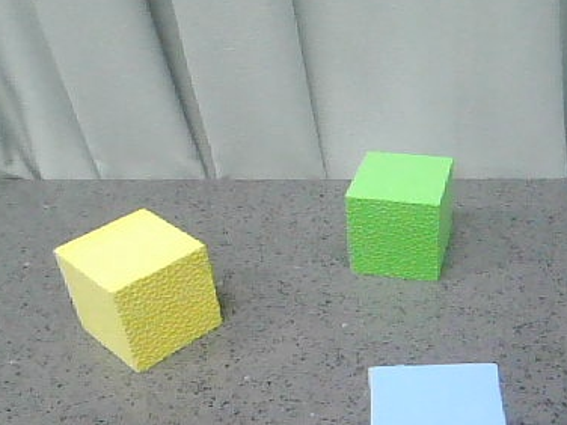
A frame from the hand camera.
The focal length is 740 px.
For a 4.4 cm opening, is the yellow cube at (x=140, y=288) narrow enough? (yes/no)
No.
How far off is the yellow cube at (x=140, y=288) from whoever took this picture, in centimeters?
About 40.1 cm.
